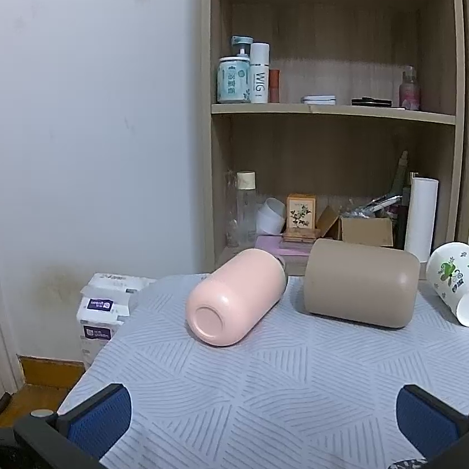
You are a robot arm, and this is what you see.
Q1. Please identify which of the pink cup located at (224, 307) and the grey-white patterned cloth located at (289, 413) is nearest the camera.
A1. the grey-white patterned cloth

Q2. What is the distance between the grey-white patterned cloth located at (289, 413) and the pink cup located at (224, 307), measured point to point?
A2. 10.6 cm

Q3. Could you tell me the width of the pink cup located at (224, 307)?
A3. 5.8 cm

